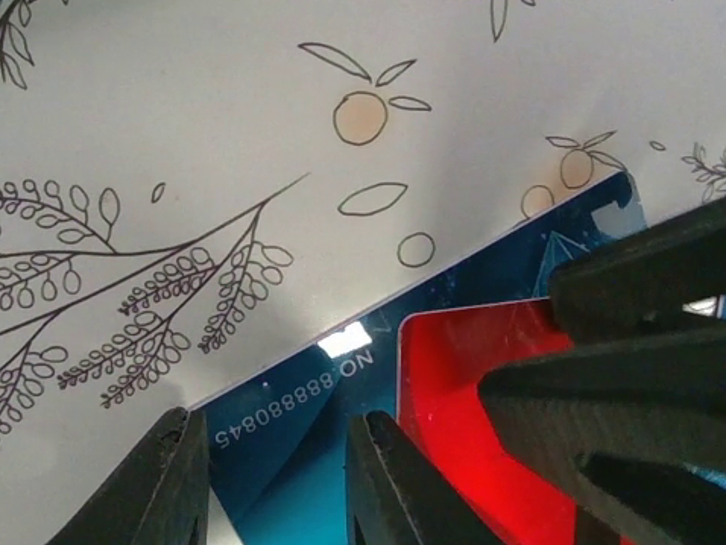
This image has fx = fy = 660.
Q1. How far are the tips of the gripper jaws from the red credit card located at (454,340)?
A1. Around 0.034 meters, I'd say.

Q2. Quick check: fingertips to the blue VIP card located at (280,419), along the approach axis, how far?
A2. That'd be 0.006 meters.

